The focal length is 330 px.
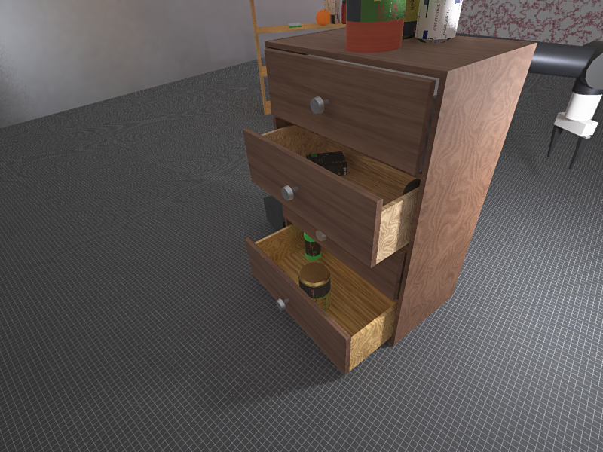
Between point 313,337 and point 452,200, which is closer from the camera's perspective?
point 452,200

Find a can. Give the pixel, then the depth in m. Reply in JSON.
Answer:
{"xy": [316, 283], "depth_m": 0.720}

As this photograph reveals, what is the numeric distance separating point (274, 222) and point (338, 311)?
0.38 meters

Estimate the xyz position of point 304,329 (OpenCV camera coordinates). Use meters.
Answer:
(0.008, 0.237, 0.746)

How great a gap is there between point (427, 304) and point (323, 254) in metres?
0.33

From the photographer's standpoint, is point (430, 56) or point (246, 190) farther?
point (246, 190)

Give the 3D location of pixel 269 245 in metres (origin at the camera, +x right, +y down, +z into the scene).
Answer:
(-0.087, 0.054, 0.887)

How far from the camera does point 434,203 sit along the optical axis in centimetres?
51.6

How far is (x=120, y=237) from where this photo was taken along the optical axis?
1.10m

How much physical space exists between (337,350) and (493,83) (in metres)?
0.52

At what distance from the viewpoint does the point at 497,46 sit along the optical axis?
47.5 centimetres

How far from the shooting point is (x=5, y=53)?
78.36 inches

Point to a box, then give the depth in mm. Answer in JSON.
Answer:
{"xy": [330, 162], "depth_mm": 752}

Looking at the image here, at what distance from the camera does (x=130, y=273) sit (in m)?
0.95

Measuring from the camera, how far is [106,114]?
218.6 cm

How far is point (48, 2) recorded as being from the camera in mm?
2053

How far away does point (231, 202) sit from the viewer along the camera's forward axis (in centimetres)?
123.1

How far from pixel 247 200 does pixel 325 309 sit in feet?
1.96
